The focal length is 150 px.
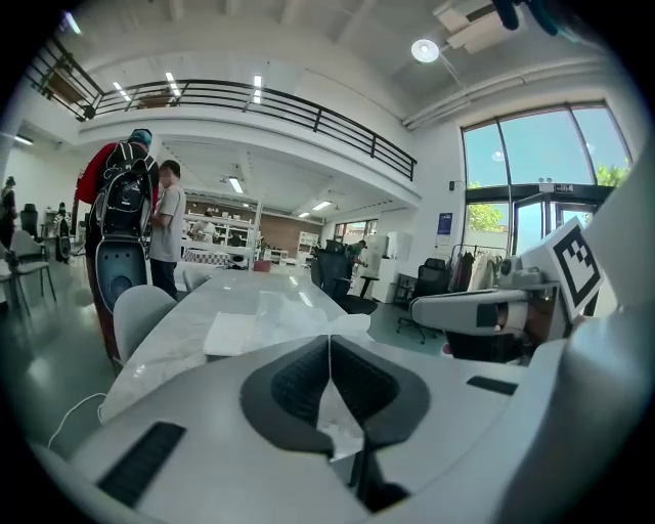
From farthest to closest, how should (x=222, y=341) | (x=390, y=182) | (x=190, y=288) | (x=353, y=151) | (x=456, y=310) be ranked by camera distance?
(x=390, y=182) → (x=353, y=151) → (x=190, y=288) → (x=222, y=341) → (x=456, y=310)

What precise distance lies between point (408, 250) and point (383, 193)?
4.849ft

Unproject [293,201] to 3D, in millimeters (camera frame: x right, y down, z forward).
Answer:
(-1082, -1910, 4642)

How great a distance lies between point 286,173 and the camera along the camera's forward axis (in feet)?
10.59

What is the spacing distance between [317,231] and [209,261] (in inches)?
129.62

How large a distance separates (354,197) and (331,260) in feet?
9.75

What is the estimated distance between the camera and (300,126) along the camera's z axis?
7.263ft

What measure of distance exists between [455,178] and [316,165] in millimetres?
2892

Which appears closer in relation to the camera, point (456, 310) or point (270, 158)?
point (456, 310)

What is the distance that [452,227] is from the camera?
2561mm

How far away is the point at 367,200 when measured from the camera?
415.7 centimetres

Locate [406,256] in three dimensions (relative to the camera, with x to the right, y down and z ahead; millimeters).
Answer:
(1924, -118, 3495)

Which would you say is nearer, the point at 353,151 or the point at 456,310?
the point at 456,310

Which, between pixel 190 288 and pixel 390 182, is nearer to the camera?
pixel 190 288

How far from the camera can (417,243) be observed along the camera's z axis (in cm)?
329.6

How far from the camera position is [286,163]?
2757 millimetres

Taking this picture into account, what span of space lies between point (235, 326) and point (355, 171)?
2.97 metres

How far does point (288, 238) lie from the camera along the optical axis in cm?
507.4

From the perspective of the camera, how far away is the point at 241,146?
197.4 centimetres

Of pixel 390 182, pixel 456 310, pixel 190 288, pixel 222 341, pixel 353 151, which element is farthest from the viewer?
pixel 390 182

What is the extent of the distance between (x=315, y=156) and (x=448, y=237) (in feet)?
9.70

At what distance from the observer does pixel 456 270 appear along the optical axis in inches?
86.79

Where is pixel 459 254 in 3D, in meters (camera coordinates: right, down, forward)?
(2.506, -0.132, 2.416)
